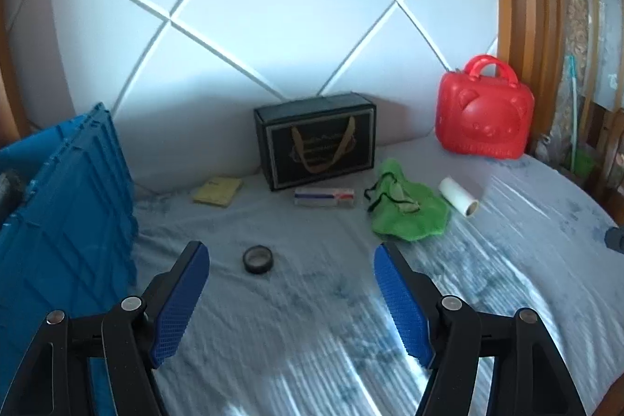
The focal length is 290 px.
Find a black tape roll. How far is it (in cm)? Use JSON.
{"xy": [257, 259], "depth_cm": 49.3}
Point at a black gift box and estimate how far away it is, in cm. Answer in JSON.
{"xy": [315, 146], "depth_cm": 65.5}
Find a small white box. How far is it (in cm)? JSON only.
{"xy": [325, 197], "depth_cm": 62.9}
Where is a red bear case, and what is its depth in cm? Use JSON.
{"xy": [484, 121], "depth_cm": 65.2}
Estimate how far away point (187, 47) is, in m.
0.588
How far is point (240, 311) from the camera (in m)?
0.417
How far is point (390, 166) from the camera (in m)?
0.612
